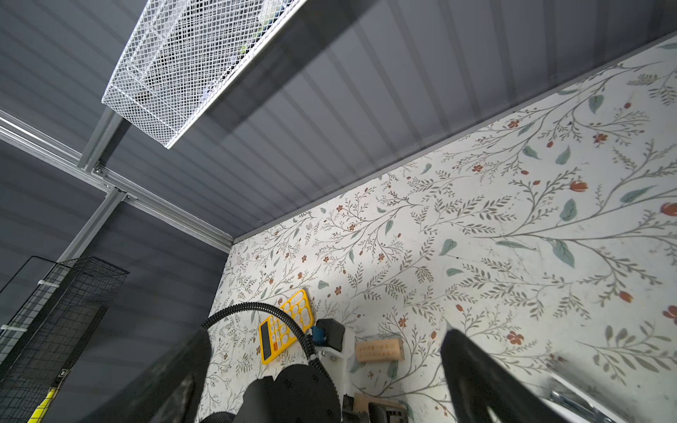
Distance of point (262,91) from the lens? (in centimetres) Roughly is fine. About 47cm.
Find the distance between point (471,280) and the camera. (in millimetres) About 334mm.
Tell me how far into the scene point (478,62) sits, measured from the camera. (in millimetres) About 394mm.
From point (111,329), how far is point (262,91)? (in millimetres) About 691mm.
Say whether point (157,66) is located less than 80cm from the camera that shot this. Yes.
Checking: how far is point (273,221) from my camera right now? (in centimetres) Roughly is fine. About 83cm.
